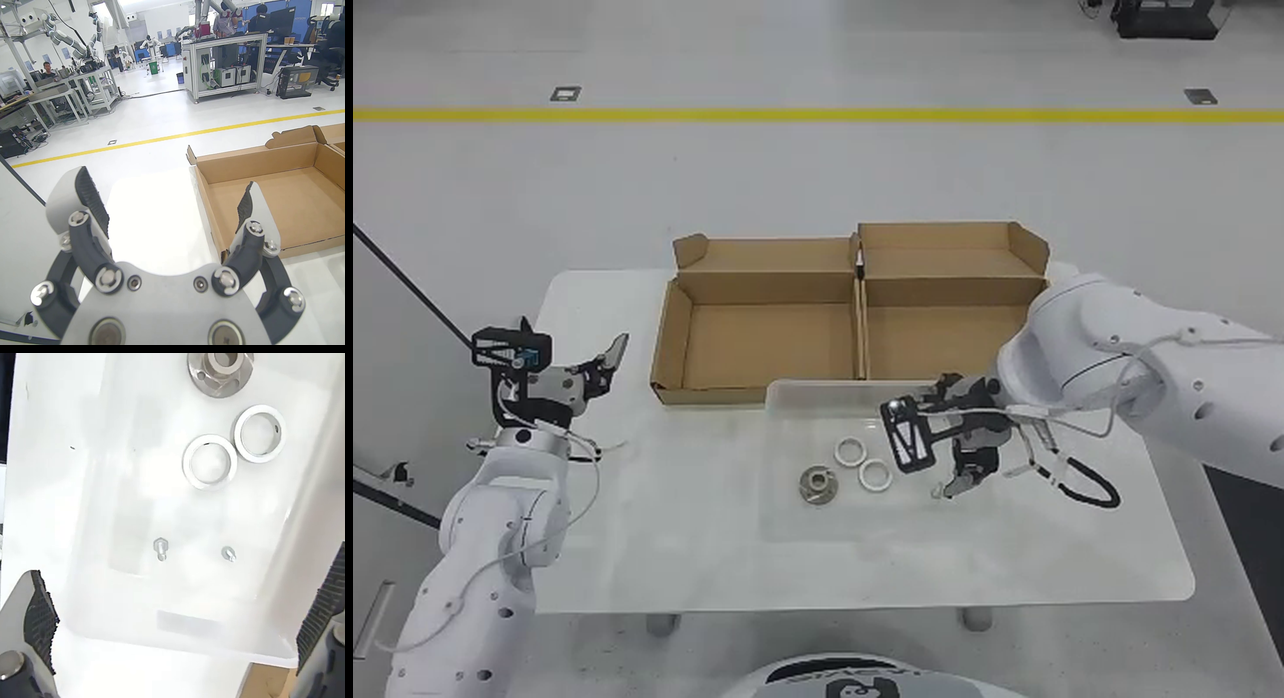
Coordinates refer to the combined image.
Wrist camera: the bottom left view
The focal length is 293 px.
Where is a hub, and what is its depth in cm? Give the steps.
Location: (220, 359)
Opposite edges: (186, 360), (253, 360)
Size in pixels = 253 - 186 = 67 px
Physical size ≈ 5.6 cm
Distance = focal length · physical size / size in pixels = 293 · 5.6 / 67 = 24.5 cm
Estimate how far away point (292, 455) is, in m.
0.28
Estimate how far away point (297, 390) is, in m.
0.26
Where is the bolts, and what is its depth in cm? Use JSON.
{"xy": [159, 546], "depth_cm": 29.1}
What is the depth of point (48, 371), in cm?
23.4
